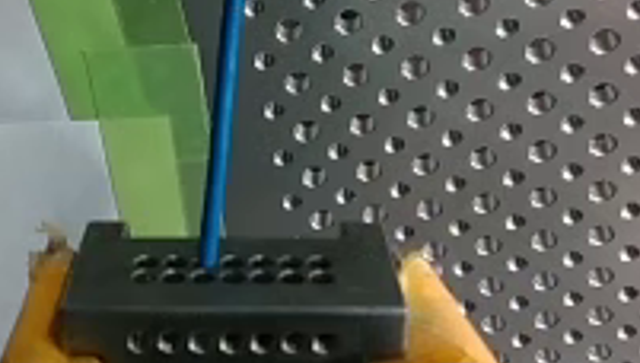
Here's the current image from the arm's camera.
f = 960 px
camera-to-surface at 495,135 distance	34.5cm
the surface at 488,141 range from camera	34.7cm
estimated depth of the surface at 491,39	32.3cm
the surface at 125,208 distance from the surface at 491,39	14.9cm
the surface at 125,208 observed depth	36.4cm
